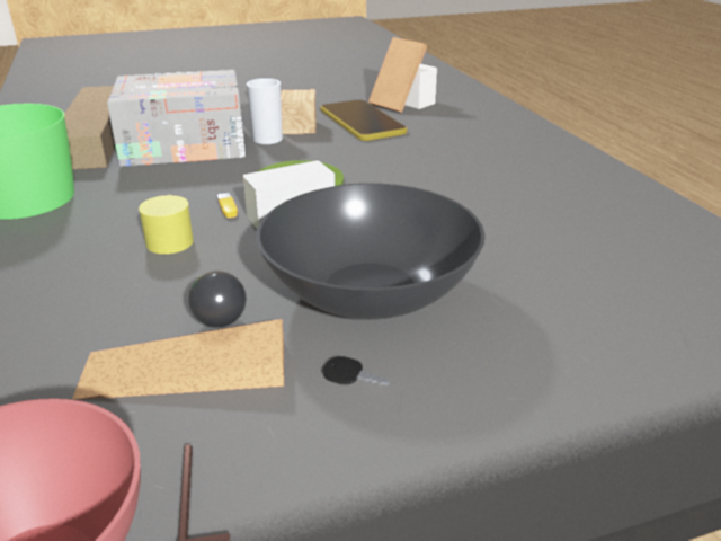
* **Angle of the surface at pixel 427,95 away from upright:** 0°
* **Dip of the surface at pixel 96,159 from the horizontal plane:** 90°
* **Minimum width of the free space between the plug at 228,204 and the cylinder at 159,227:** 45 mm
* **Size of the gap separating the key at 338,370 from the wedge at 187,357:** 27 mm
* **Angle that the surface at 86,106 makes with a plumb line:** 90°
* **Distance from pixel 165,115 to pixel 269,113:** 129 mm
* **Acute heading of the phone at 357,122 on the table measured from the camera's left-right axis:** 65°
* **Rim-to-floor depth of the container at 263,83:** 65 mm
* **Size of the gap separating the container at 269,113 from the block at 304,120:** 5 mm
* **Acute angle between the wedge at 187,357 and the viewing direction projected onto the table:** 85°
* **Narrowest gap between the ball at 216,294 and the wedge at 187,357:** 8 mm
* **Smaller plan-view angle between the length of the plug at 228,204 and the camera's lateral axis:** 71°
